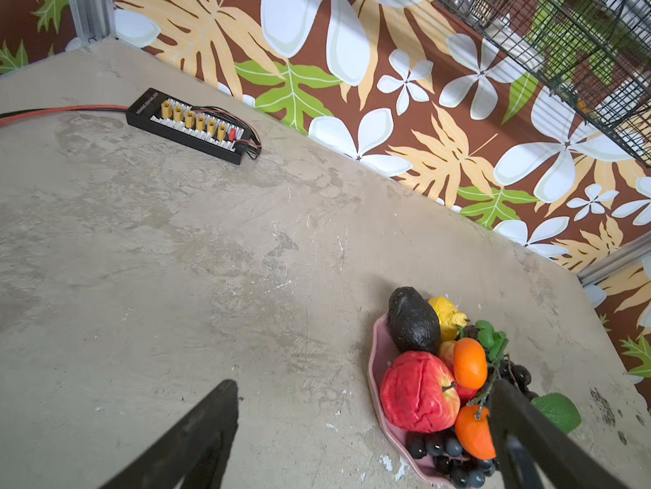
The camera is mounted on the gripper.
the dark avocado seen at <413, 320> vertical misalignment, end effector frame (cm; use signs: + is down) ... 12
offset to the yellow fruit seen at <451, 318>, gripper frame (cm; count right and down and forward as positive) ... [11, 14, 20]
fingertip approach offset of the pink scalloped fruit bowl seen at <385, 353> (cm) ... 17
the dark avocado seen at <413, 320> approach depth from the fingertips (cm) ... 18
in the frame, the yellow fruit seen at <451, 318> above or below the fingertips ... above
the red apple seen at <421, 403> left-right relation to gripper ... right
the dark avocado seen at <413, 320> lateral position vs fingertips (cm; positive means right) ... 6
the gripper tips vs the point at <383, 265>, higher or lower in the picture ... lower
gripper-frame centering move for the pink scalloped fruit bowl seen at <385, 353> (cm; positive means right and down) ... [3, 17]
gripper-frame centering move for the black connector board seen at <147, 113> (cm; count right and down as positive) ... [-28, -7]
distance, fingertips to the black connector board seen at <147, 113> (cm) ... 44
